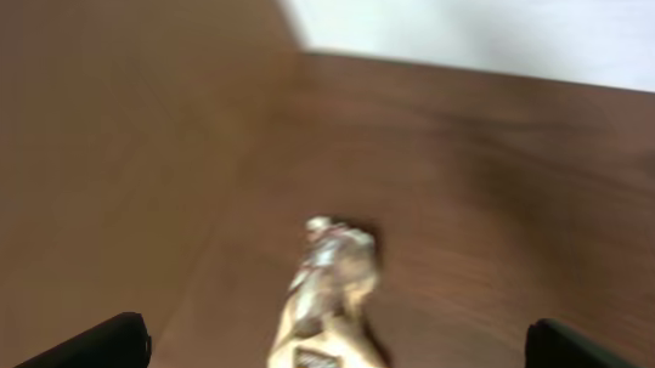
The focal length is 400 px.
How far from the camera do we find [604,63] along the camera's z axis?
1.568 feet

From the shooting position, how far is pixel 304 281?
1.652 feet

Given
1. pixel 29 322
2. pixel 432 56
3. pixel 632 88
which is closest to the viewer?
pixel 29 322

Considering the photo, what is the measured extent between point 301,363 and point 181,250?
0.792 feet

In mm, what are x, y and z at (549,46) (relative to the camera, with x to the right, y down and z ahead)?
(280, -173, 492)

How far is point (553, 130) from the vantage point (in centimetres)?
50.1

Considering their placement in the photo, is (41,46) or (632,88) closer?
(41,46)

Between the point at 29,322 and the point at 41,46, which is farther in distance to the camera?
the point at 29,322

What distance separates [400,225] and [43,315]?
1.387 feet

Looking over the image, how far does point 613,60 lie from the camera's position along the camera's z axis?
18.50 inches

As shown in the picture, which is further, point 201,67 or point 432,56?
point 432,56

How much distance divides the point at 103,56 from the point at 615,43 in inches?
22.56

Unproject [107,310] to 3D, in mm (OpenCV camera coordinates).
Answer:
(-272, 157, 486)

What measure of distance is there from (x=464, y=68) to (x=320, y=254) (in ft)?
1.141

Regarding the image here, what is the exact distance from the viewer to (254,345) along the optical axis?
50.7cm

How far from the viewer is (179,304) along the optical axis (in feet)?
1.871

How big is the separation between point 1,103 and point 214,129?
0.251 m

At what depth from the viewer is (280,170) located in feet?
2.022

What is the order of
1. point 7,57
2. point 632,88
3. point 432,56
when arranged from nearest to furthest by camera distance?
point 7,57 → point 632,88 → point 432,56

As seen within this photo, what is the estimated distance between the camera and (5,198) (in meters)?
0.376

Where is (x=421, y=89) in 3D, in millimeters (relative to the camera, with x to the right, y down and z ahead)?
(141, -142, 596)

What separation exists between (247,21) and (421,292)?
0.450 meters

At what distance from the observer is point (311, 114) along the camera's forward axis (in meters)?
0.643
